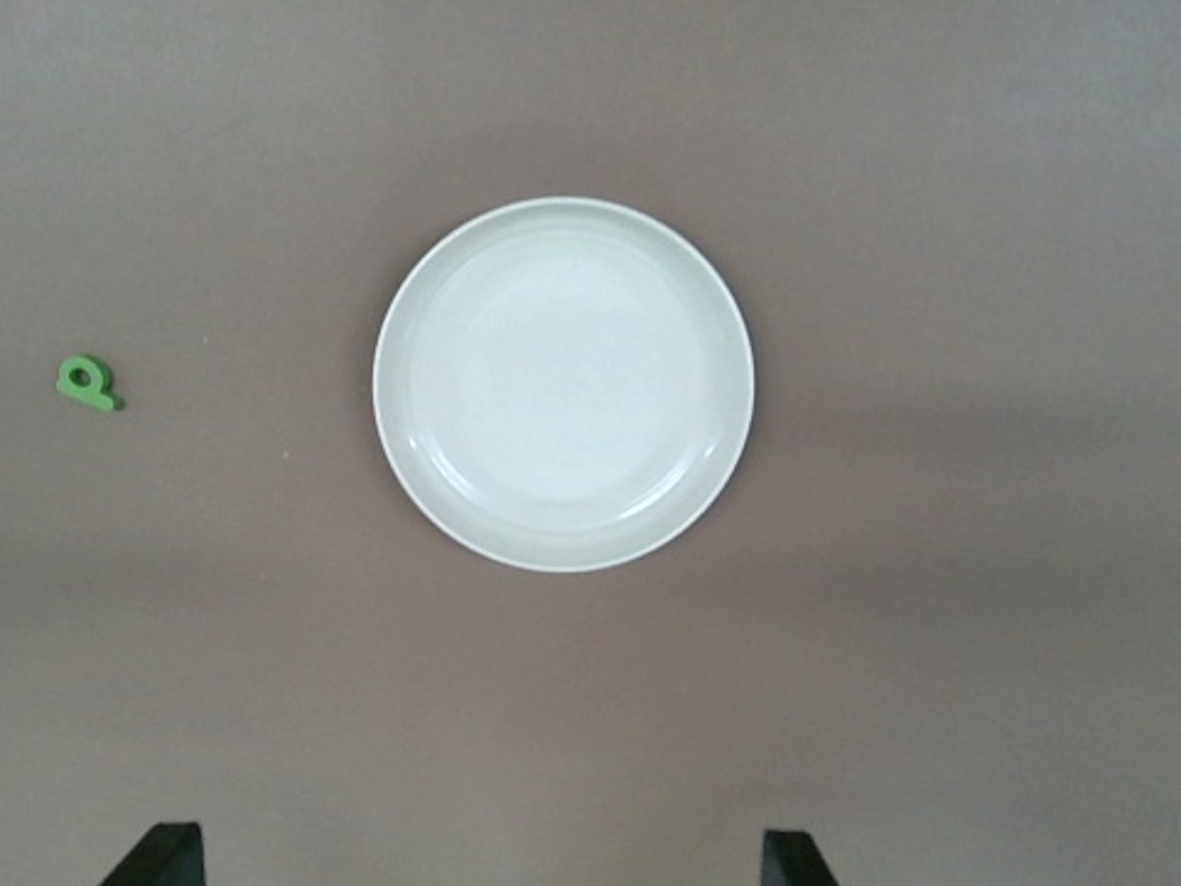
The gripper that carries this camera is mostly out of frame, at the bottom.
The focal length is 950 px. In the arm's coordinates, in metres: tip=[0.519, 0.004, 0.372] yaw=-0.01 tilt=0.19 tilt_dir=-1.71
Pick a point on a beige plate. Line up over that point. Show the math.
Beige plate: pixel (561, 386)
Going straight down, the gripper lands at: (542, 414)
Gap right in the picture: about 0.011 m
Gap up in the picture: about 0.015 m
Picture right, in the arm's axes = (cos(yaw), sin(yaw)) = (cos(-0.01), sin(-0.01)) = (1.000, -0.010)
Picture up, in the arm's axes = (-sin(yaw), cos(yaw)) = (0.010, 1.000)
Move = gap right * picture right + gap up * picture up = 0.011 * (1.000, -0.010) + 0.015 * (0.010, 1.000) = (0.011, 0.015) m
Goal = tip + move = (0.519, 0.004) + (0.011, 0.015) = (0.530, 0.019) m
Length of the move = sqrt(0.011^2 + 0.015^2) = 0.019 m
Lined up before moving (within 0.02 m)? 0.019 < 0.02, so yes
